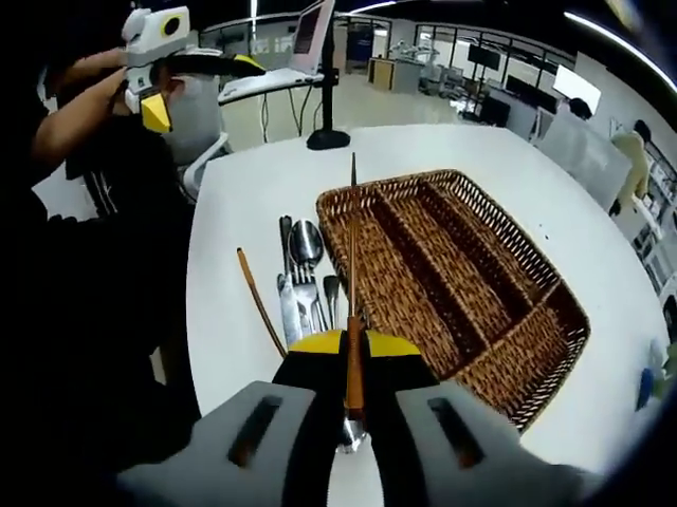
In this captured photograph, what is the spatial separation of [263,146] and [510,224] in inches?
21.36

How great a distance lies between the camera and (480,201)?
0.318m

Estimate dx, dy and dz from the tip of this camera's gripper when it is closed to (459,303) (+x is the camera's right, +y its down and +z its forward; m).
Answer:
(0.101, 0.014, 0.076)

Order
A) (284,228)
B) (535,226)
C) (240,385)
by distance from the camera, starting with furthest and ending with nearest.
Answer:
(535,226) → (284,228) → (240,385)

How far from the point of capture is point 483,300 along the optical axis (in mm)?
234

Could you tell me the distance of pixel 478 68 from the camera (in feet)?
10.208

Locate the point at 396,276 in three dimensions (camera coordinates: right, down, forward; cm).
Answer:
(5.4, 4.8, 26.0)

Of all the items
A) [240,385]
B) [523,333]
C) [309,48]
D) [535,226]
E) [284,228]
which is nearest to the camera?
[240,385]

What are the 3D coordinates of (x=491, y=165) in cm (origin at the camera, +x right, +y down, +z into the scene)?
(37.5, -18.9, 49.0)

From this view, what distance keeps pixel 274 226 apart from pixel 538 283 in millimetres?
399

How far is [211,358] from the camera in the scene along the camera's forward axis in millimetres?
179

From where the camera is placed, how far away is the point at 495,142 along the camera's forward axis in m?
0.613

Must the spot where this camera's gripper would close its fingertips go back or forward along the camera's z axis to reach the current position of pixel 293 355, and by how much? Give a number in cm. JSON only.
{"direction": "back", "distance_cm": 4.4}

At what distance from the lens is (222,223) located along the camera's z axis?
12.35 inches

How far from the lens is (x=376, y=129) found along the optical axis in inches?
22.25

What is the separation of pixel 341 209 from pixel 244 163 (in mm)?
281

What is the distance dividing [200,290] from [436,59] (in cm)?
566.1

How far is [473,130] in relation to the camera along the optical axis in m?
0.650

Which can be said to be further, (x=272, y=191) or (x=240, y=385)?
(x=272, y=191)

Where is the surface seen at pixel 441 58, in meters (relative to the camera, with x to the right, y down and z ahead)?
(2.048, -3.997, 3.526)

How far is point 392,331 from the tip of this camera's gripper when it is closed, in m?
0.102

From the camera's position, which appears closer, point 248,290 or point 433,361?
point 433,361

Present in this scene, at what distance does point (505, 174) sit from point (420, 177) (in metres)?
0.334

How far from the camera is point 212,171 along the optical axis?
41.9 cm

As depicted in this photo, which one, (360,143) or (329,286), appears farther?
(360,143)

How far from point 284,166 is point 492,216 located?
39.5 cm

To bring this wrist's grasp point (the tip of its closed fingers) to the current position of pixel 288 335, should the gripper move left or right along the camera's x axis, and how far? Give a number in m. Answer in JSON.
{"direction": "left", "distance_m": 0.075}
